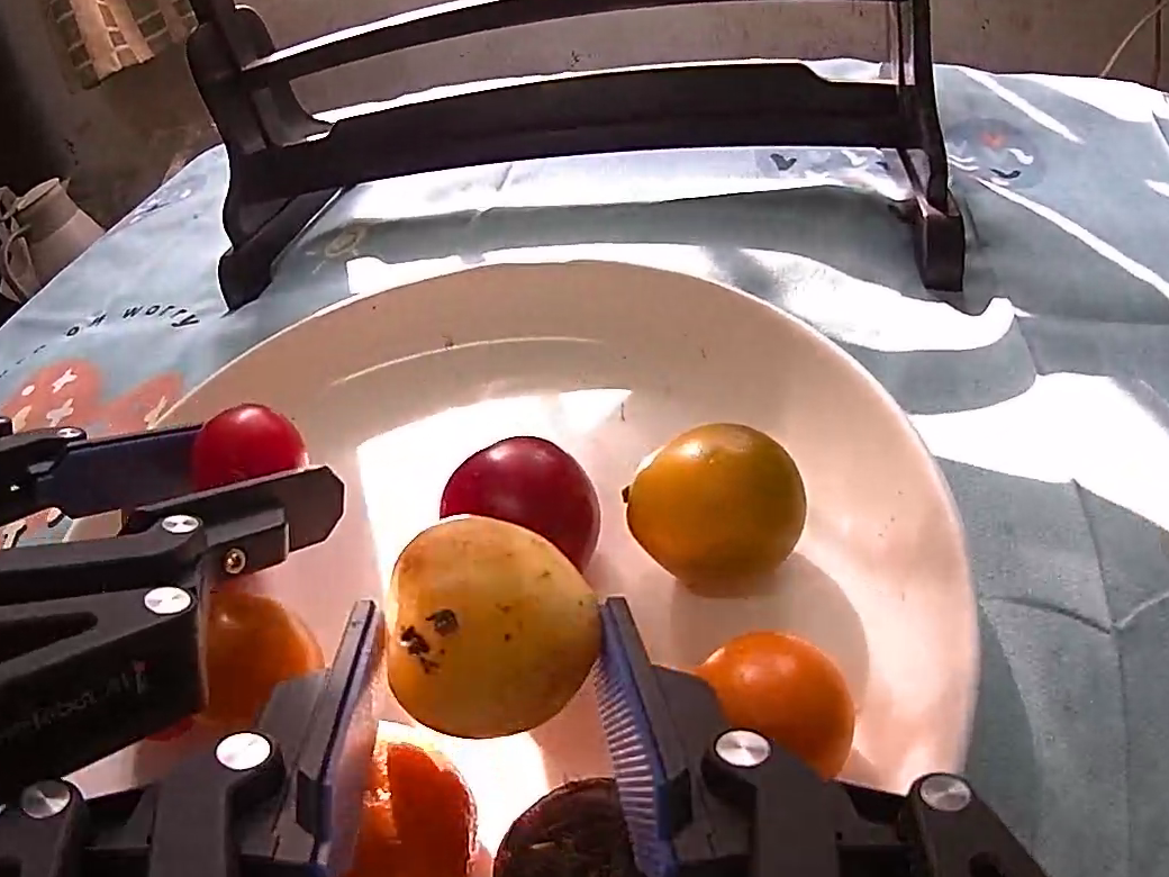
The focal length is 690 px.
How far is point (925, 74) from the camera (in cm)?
20.8
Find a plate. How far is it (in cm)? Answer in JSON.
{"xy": [420, 383], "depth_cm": 24.6}
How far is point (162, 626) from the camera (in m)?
0.082
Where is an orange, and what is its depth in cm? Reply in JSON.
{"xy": [776, 687], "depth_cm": 10.9}
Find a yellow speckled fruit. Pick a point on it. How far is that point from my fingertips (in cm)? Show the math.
Where the fingertips would meet: at (501, 635), depth ≈ 12.9 cm
Yellow speckled fruit: at (489, 612), depth ≈ 10.1 cm
Ahead = object depth - fingertip depth = 10.1 - 12.9 = -2.8 cm
Right of the fingertips ≈ -0.2 cm
Down from the fingertips ≈ -1.1 cm
Straight-line distance = √(ahead² + right² + down²) = √((-2.8)² + (-0.2)² + (-1.1)²) = 3.0 cm
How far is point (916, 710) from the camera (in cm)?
10.9
